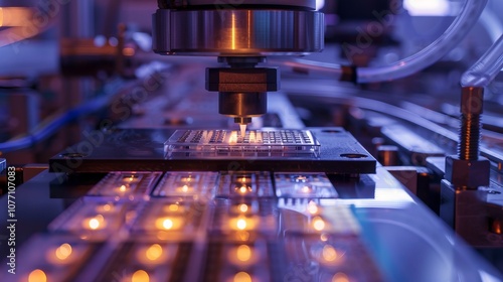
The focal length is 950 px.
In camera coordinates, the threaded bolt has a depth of 72 cm.
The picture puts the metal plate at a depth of 76 cm.
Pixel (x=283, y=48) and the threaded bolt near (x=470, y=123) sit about 15 cm from each other.
